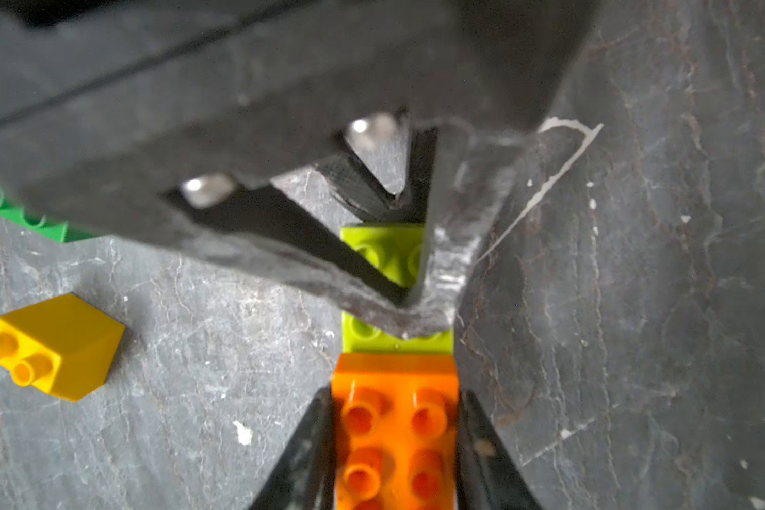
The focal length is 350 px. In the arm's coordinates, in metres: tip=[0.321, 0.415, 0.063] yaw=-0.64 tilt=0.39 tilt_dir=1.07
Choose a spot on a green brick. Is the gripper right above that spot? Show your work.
Green brick: at (365, 339)
Going straight down, the gripper lands at: (403, 406)
Offset right in the image ≈ -0.009 m
Offset up in the image ≈ 0.019 m
Image right, in the arm's axes = (cos(yaw), sin(yaw)) = (cos(-0.64), sin(-0.64)) = (0.802, -0.597)
Image up, in the arm's axes = (-sin(yaw), cos(yaw)) = (0.597, 0.802)
Move = offset right × image right + offset up × image up = -0.009 × (0.802, -0.597) + 0.019 × (0.597, 0.802) = (0.004, 0.021) m
New position = tip + move = (0.321, 0.415) + (0.004, 0.021) = (0.325, 0.436) m
Distance to move = √(0.004² + 0.021²) = 0.021 m
Lined up (within 0.02 m)? 0.021 ≥ 0.02, so no
